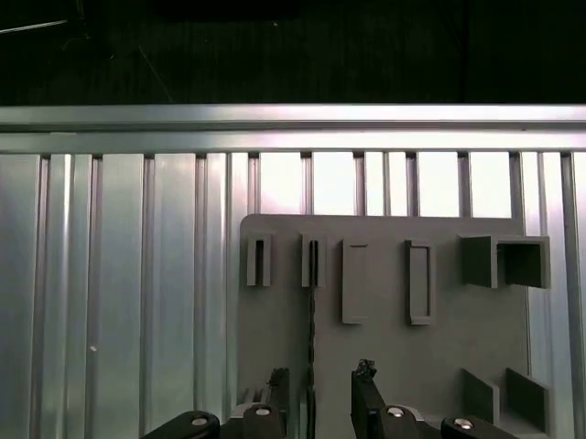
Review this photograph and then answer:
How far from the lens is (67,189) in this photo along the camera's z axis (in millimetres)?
271

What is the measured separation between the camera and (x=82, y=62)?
1.121 meters

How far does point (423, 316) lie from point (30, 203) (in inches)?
11.76

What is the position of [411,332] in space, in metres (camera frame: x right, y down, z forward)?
(0.085, 0.078, 0.259)

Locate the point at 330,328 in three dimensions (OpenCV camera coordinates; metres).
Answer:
(0.026, 0.076, 0.259)

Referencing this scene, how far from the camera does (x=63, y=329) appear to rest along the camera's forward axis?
0.866 feet

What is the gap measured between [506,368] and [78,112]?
14.54 inches

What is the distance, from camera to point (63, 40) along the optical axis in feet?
3.684

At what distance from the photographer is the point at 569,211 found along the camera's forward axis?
273 mm

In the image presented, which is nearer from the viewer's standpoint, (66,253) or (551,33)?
(66,253)

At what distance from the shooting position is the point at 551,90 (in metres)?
1.107

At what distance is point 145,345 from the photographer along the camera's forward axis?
26.4 centimetres

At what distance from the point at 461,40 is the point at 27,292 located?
46.13 inches

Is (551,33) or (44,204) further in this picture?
(551,33)

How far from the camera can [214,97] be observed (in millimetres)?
1113

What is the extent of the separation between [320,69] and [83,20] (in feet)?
2.436

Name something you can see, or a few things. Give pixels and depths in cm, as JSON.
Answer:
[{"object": "grey fixture block", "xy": [439, 358], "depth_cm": 25.8}, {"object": "ribbed metal counter", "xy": [120, 303], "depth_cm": 26.5}]

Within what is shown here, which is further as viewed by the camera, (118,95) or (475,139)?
(118,95)
